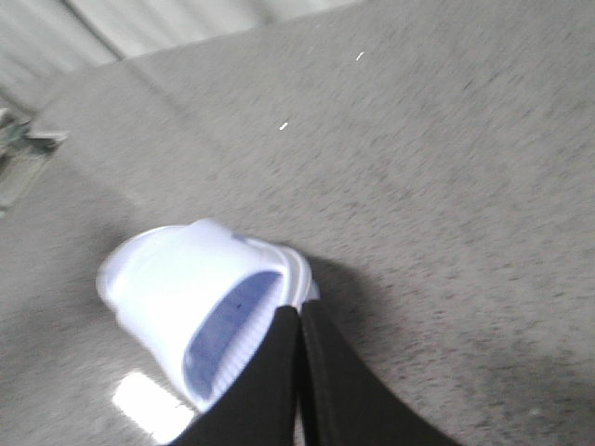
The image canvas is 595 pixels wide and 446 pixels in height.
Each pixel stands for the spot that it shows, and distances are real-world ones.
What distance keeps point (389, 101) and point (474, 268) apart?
18.4 centimetres

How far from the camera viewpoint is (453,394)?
24.6 centimetres

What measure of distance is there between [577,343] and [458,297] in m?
0.064

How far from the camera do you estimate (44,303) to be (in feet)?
1.771

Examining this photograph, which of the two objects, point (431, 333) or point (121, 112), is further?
point (121, 112)

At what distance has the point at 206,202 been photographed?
472 millimetres

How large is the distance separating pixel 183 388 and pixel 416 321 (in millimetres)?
140

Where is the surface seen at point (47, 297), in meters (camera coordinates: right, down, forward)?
(-0.298, 0.099, 0.541)

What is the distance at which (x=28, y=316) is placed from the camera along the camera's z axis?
1.779 feet

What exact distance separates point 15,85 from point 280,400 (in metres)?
1.521

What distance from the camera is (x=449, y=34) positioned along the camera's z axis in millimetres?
406

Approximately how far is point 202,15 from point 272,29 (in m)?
0.128

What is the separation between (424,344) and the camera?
0.269m

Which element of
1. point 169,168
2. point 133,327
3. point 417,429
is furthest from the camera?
point 169,168

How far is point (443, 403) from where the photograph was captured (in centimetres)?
24.6

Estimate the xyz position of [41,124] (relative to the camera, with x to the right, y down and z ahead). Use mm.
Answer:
(-544, -187, 962)

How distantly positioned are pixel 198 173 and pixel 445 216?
0.299m

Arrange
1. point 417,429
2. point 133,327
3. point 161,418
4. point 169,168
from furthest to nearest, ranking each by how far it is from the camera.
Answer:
point 169,168 → point 161,418 → point 133,327 → point 417,429

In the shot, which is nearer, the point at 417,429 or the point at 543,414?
the point at 417,429

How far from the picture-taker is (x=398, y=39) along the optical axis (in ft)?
1.457

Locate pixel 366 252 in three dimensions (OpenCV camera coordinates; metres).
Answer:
(0.047, 0.028, 0.328)

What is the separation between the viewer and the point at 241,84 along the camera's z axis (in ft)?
1.882
